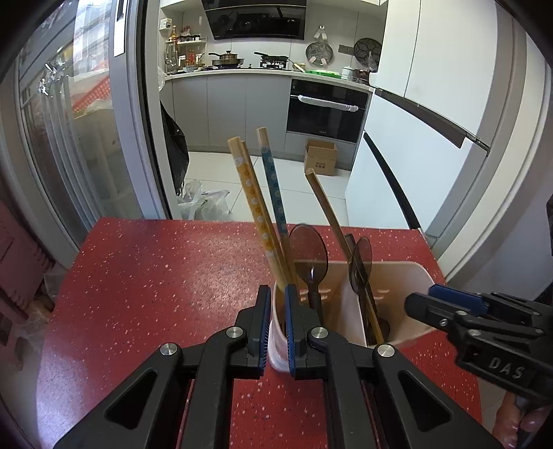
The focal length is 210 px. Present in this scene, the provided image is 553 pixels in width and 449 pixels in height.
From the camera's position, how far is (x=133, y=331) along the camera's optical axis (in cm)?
22.8

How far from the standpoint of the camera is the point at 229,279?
31.1cm

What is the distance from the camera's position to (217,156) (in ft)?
5.784

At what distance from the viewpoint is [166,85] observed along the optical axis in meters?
1.287

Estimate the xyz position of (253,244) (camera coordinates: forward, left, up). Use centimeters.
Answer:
(36.3, 4.4, -1.4)

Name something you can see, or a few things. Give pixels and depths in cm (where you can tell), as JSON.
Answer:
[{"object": "white fridge", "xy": [415, 156], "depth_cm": 52.2}, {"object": "beige two-compartment utensil holder", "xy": [397, 282], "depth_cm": 19.9}, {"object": "blue patterned chopstick", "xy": [274, 186]}, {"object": "cardboard box", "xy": [321, 157], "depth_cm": 154.4}, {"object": "red speckled table", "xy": [156, 276], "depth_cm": 29.8}]

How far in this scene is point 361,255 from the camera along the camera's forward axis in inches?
6.58

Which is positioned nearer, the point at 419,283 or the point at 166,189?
the point at 419,283

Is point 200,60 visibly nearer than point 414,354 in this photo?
No

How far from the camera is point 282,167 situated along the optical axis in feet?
5.515

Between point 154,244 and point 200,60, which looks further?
point 200,60

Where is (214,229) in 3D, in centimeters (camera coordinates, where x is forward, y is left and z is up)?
(38.1, 12.0, 1.3)

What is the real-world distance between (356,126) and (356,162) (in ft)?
1.732

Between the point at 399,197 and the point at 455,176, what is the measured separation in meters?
0.284

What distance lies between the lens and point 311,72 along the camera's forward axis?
130.5 centimetres

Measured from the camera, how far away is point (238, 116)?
5.060 ft

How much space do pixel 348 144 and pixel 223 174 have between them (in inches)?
40.93

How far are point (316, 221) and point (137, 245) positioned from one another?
3.439 feet
